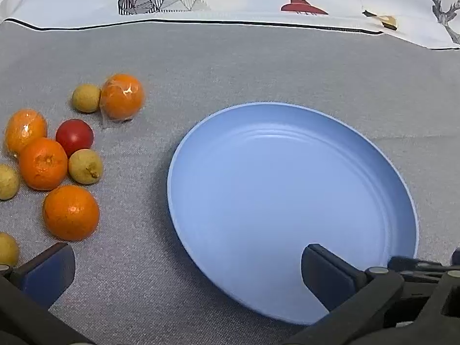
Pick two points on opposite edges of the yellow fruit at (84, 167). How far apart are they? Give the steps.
Physical size ≈ 2.6 cm
Opposite edges: (68, 167), (103, 167)
Size in the image = 103 - 68 = 35 px
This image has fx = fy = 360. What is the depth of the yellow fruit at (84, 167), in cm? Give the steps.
Distance from the camera = focal length * physical size / size in the image = 360 * 2.6 / 35 = 26.7 cm
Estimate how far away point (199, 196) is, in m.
0.264
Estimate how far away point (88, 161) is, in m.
0.262
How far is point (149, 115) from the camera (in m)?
0.328
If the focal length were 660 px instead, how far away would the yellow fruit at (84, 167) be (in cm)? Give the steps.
Distance from the camera = focal length * physical size / size in the image = 660 * 2.6 / 35 = 49.0 cm
